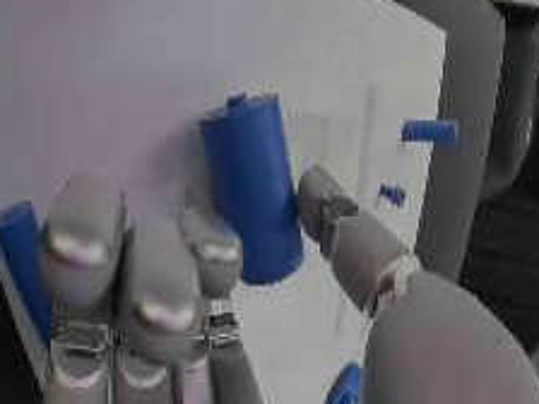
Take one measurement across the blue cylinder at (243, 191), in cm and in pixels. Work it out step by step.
Actual size ≈ 3.1 cm
Edges: (215, 196), (291, 183)
Apparent size = √((291 - 215)² + (196 - 183)²) = 77 px
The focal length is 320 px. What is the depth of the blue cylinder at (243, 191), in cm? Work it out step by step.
Depth = focal length · actual size / apparent size = 320 · 3.1 / 77 = 12.9 cm
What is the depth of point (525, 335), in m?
1.211
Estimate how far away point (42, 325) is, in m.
0.095
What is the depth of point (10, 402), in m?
0.108
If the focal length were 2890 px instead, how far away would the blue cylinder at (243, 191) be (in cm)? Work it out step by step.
Depth = focal length · actual size / apparent size = 2890 · 3.1 / 77 = 116.4 cm
